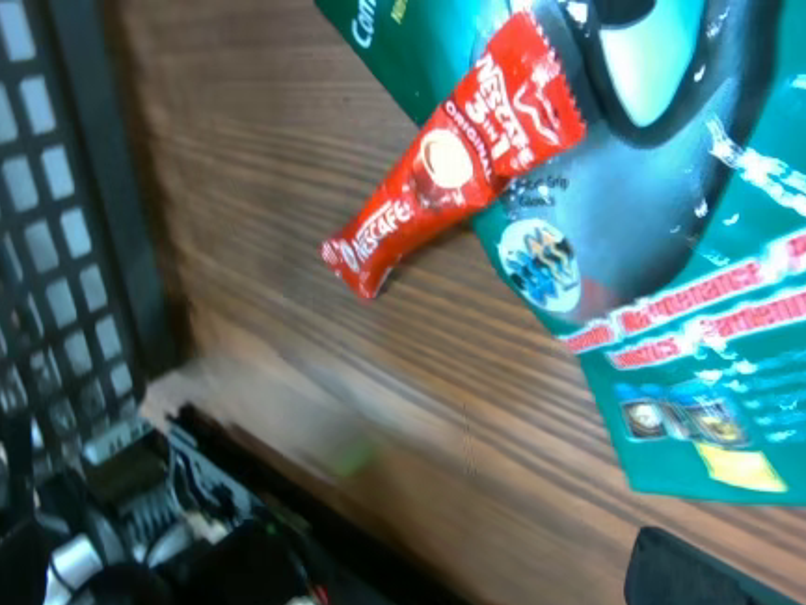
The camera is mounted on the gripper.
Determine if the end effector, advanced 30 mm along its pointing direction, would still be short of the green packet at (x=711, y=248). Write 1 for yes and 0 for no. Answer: 1
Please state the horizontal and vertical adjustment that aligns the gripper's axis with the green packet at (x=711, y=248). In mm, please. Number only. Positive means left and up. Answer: [-81, 34]
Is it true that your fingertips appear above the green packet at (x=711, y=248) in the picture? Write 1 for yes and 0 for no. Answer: 0
